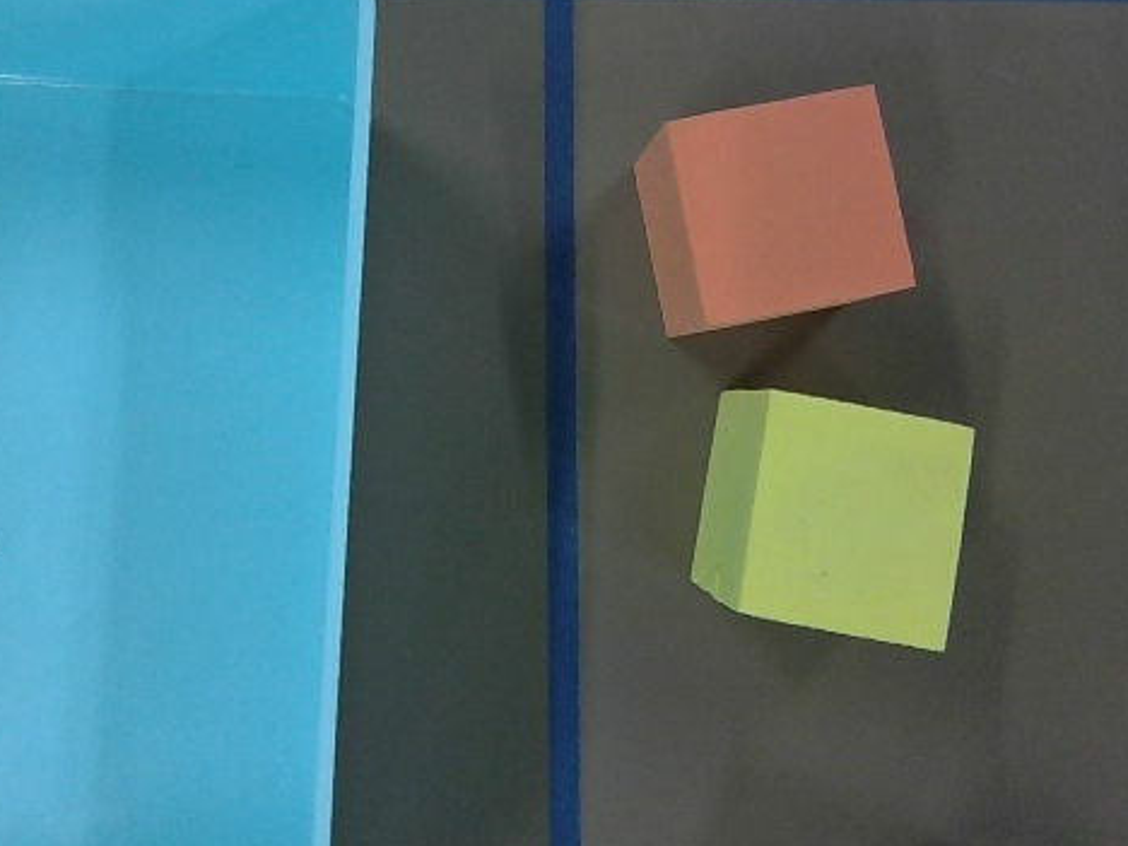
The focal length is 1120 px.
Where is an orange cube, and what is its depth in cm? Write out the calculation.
Pixel: (770, 208)
Opposite edges: (649, 234), (895, 184)
Apparent size = √((895 − 649)² + (234 − 184)²) = 251 px
True size ≈ 7.6 cm
Distance from the camera = focal length × true size ÷ apparent size = 1120 × 7.6 ÷ 251 = 33.9 cm
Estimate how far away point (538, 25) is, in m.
0.38
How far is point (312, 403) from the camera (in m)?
0.37
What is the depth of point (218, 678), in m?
0.36
